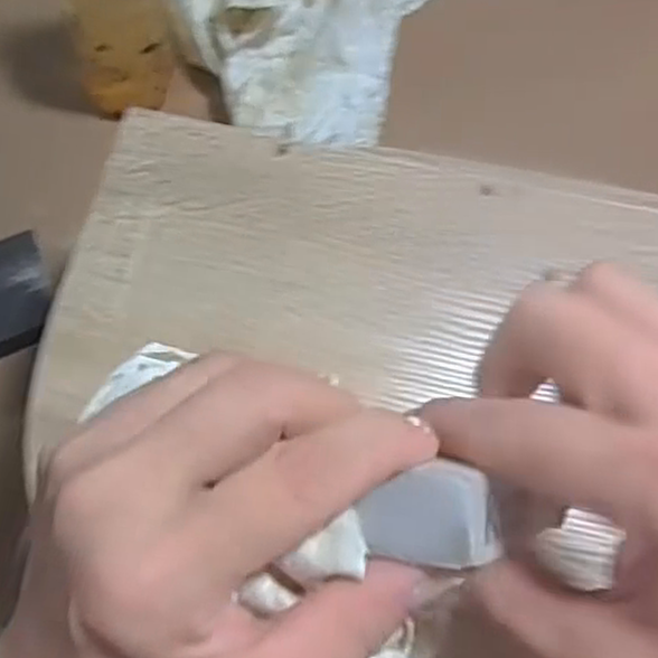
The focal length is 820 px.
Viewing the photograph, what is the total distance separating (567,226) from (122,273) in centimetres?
19.8

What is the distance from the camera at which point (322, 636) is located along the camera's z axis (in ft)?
0.678

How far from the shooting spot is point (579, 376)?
205 millimetres

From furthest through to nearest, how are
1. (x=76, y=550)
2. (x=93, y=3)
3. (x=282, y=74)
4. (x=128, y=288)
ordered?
1. (x=282, y=74)
2. (x=93, y=3)
3. (x=128, y=288)
4. (x=76, y=550)

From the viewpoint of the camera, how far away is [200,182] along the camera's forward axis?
36.7 cm

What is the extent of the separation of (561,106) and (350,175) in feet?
1.561

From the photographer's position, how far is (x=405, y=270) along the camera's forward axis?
1.172 feet

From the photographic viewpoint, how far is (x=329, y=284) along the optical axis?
0.355 metres

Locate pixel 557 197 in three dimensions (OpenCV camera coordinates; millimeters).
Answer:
(104, -61, 374)

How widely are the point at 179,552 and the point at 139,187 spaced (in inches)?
8.76

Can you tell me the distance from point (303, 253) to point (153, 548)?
19.8 centimetres

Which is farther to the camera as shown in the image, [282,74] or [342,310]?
[282,74]

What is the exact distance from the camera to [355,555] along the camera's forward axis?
0.685 feet

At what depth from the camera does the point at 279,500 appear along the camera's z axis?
0.188m

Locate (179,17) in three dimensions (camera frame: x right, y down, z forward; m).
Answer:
(-0.109, -0.228, 0.567)

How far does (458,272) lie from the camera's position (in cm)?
35.8

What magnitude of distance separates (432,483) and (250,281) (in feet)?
0.549

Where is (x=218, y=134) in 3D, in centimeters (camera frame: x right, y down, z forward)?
(-5.2, -9.2, 37.6)

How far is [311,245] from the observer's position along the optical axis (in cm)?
36.0

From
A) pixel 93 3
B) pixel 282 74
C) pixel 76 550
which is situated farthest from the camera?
pixel 282 74

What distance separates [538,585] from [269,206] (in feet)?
0.681

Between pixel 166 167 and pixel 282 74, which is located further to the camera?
pixel 282 74

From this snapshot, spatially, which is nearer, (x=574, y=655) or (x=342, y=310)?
(x=574, y=655)
